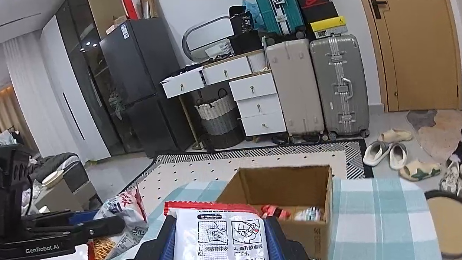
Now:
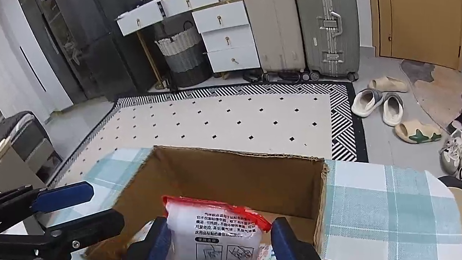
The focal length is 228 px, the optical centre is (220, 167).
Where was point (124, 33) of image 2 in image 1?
[168, 96]
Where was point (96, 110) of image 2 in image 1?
[134, 164]
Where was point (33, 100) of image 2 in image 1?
[70, 146]
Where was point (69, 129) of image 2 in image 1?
[104, 178]
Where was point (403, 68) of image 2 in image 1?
[408, 119]
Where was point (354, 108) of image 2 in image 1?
[365, 159]
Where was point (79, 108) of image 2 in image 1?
[116, 161]
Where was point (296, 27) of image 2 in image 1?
[315, 94]
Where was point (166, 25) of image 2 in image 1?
[203, 91]
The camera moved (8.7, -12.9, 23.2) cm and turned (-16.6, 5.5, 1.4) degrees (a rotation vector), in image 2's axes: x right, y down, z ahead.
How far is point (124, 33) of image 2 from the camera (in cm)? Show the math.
Same point in image 1: (168, 96)
Lens distortion: too large to triangulate
Estimated depth: about 159.4 cm
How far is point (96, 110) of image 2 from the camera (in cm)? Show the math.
Same point in image 1: (134, 164)
Lens distortion: too large to triangulate
Estimated depth: about 237.3 cm
